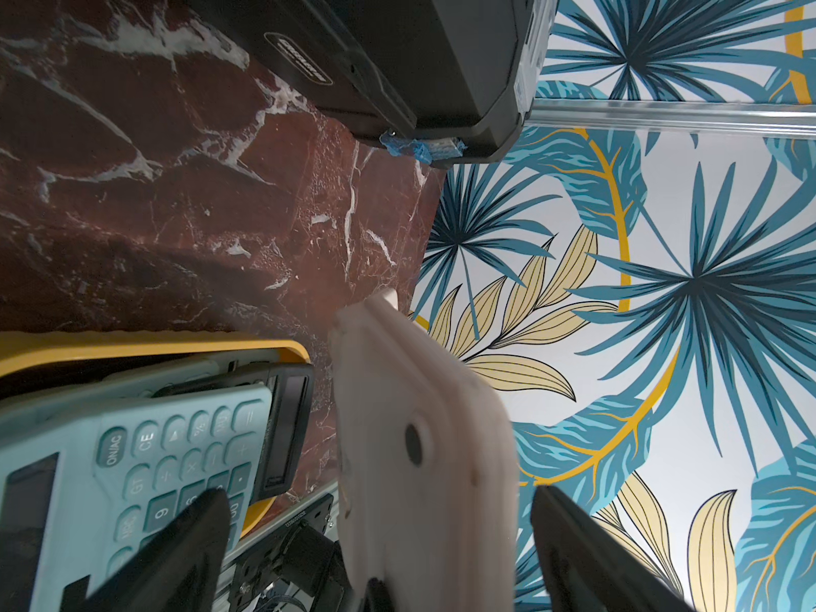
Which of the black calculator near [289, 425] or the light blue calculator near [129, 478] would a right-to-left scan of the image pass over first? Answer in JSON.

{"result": "the black calculator"}

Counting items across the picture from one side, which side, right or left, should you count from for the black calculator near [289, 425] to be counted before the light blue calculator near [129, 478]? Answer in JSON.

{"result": "right"}

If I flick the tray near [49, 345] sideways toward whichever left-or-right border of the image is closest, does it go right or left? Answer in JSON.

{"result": "left"}

